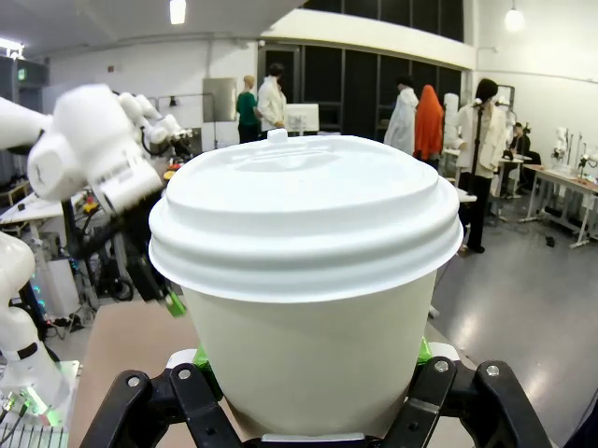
<question>How much farther off is point (434, 67) than point (81, 272), in meters? Number only.</question>
<answer>4.82</answer>
<question>How far apart are point (575, 375) and point (81, 272) in real space, point to point, in meters? Number only.</question>
<answer>3.31</answer>
<question>Can you estimate how far point (556, 434) is from point (199, 31), in meters? Number only.</question>
<answer>6.57</answer>
<question>closer to camera: point (7, 290) or point (199, 31)?</question>
<answer>point (7, 290)</answer>
<question>If I'm looking through this camera, how far away is point (575, 375), in meters? Number only.</question>
<answer>1.50</answer>
<question>Work out how far point (556, 434) is from the camera's viewpoint. I need it in meters. Number only.</question>
<answer>1.15</answer>
